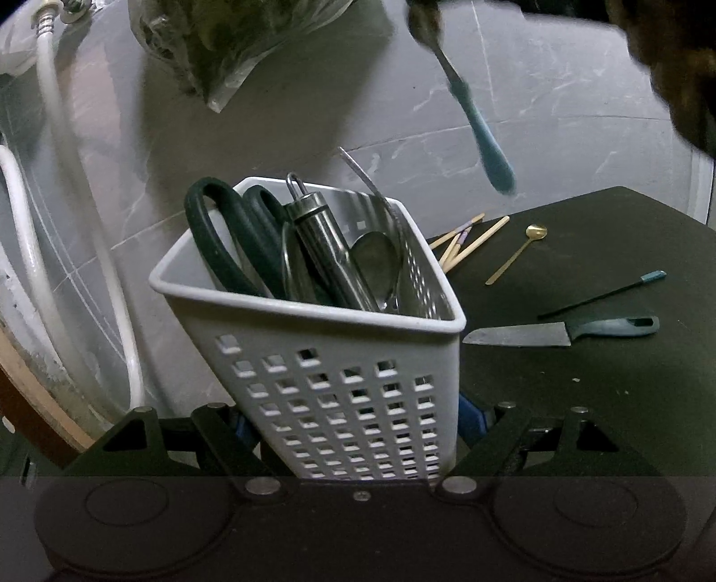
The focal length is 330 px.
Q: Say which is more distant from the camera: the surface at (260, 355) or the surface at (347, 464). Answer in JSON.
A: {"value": "surface at (347, 464)"}
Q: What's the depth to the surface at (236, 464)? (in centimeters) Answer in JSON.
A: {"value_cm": 6.7}
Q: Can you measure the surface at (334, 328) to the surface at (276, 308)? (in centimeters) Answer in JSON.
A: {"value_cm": 1.4}
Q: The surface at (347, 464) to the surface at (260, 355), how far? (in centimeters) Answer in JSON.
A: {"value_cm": 5.5}
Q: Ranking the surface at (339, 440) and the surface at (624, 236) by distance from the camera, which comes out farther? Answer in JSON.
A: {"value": "surface at (624, 236)"}
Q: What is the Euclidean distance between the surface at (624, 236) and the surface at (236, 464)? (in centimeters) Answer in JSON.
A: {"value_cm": 48.5}
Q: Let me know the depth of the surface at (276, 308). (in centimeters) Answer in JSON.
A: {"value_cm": 7.4}
